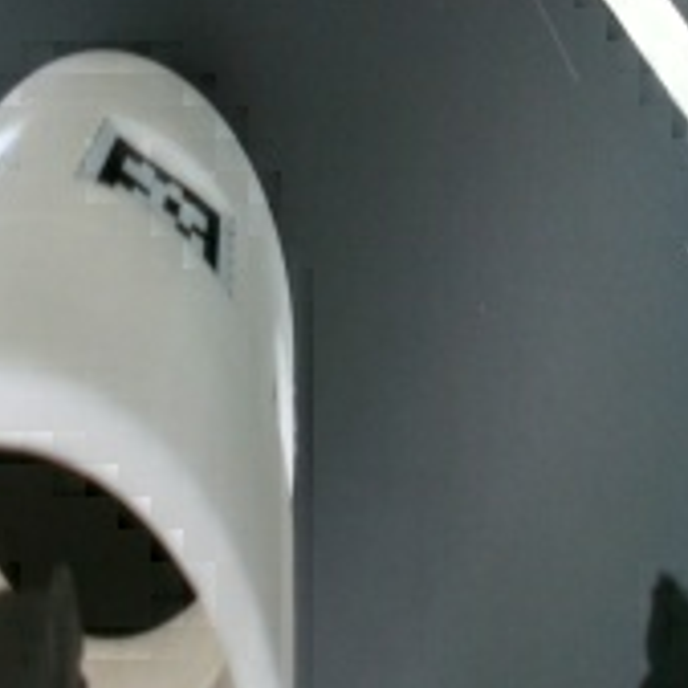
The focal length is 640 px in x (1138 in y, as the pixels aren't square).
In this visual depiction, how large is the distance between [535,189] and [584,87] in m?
0.021

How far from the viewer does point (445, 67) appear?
0.574ft

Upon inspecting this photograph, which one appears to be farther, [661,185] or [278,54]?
[661,185]

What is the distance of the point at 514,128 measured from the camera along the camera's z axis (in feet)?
0.596

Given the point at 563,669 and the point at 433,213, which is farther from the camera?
the point at 563,669

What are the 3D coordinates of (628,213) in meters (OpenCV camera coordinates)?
(0.084, -0.022, 0.193)

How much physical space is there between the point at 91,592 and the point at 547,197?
0.458 feet

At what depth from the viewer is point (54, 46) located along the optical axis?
0.153 m

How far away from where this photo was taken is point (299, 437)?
0.179 meters

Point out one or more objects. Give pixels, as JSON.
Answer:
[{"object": "shade", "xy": [144, 295]}]

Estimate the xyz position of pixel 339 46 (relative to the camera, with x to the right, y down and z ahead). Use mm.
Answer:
(-1, -44, 168)

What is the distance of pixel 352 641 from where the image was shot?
0.185m

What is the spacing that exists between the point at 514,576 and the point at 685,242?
0.076 metres

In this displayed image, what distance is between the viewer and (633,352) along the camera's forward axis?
19.9 centimetres

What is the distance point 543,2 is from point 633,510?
9.3 centimetres

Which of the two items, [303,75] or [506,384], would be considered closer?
[303,75]

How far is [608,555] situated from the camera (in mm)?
204

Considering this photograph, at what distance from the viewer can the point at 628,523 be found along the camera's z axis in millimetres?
205
